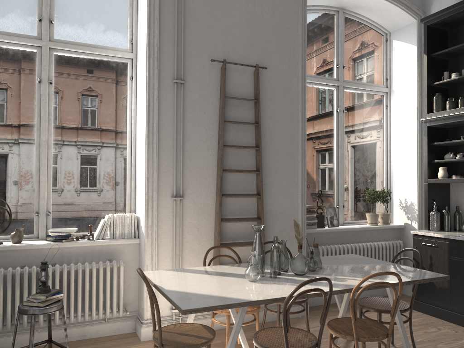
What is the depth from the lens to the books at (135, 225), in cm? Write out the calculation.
Edges: (134, 213), (136, 238)
Real size parallel to the image plane ~ 25.4 cm
Size in the image = sqrt((136 - 134)**2 + (238 - 213)**2) = 25 px
Focal length ~ 400 px
Distance = focal length * real size / size in the image = 400 * 25.4 / 25 = 406.4 cm
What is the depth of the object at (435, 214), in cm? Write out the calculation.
Edges: (435, 202), (435, 231)
Real size parallel to the image plane ~ 35.1 cm
Size in the image = 231 - 202 = 29 px
Distance = focal length * real size / size in the image = 400 * 35.1 / 29 = 484.1 cm
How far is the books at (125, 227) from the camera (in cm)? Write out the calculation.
Edges: (125, 213), (124, 238)
Real size parallel to the image plane ~ 25.4 cm
Size in the image = sqrt((125 - 124)**2 + (238 - 213)**2) = 25 px
Distance = focal length * real size / size in the image = 400 * 25.4 / 25 = 406.4 cm
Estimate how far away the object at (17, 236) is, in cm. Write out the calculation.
Edges: (17, 228), (17, 243)
Real size parallel to the image plane ~ 14.1 cm
Size in the image = 243 - 228 = 15 px
Distance = focal length * real size / size in the image = 400 * 14.1 / 15 = 376.0 cm
